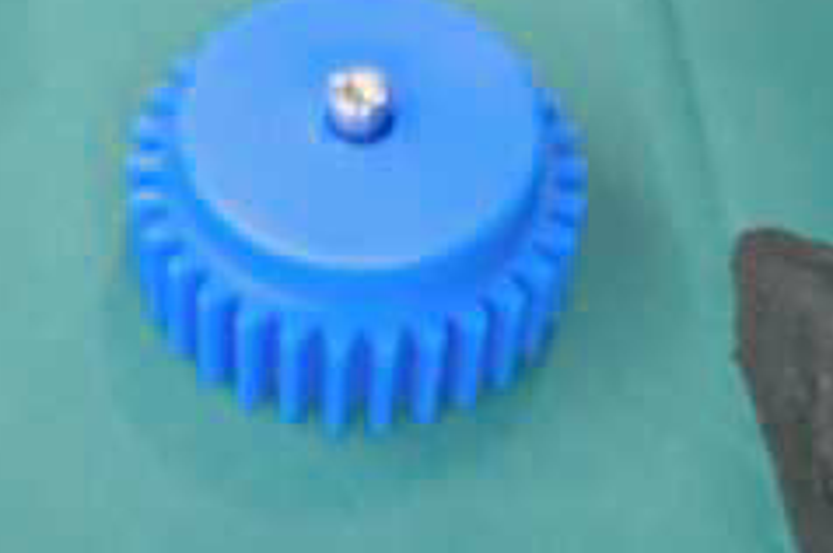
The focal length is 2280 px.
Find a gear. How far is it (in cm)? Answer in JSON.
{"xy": [362, 201], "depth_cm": 42.2}
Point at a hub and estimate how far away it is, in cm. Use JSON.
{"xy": [362, 103], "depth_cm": 43.0}
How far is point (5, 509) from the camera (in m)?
0.422
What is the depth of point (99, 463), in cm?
42.9
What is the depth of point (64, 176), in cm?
46.7
